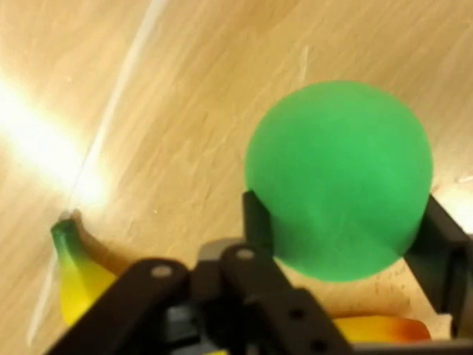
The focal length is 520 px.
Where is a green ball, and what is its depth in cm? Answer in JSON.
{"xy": [339, 167], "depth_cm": 14.0}
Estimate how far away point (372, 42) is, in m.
0.200
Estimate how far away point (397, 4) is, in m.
0.194
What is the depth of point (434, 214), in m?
0.150
